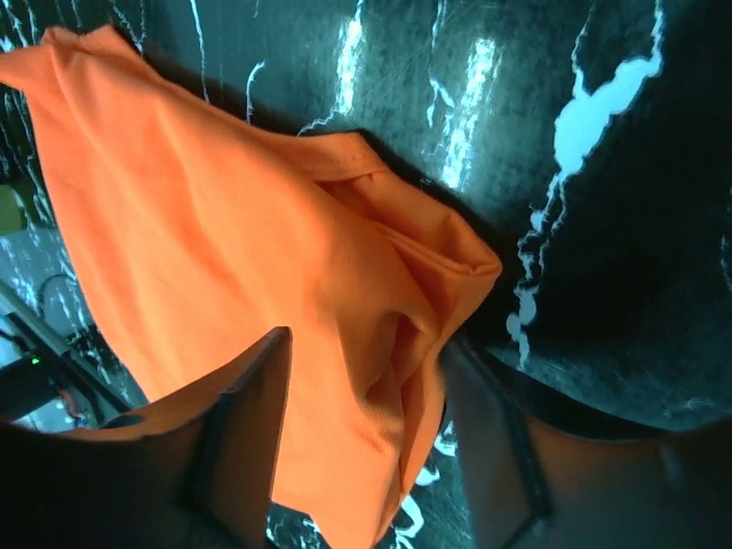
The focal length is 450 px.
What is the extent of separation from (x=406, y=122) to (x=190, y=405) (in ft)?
0.304

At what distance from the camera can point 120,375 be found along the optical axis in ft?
1.332

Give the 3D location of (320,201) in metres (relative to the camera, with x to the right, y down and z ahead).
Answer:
(-0.014, -0.022, 0.130)

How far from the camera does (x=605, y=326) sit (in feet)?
0.389

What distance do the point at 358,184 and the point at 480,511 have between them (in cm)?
9.4

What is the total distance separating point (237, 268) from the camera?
16.8cm

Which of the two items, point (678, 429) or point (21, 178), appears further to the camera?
point (21, 178)

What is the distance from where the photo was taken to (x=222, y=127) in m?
0.151

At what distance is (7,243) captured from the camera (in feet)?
1.457

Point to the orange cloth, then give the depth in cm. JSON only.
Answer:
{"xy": [230, 253], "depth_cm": 16.6}

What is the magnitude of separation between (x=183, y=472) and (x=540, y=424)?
0.055m

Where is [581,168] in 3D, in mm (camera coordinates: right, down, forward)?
(50, -26, 106)

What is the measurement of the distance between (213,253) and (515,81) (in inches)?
4.88

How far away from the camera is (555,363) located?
0.433 ft

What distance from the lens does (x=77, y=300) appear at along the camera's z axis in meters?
0.386

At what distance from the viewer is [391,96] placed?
0.127 m

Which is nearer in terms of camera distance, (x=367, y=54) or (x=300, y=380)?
(x=367, y=54)

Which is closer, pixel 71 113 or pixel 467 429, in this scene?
pixel 467 429
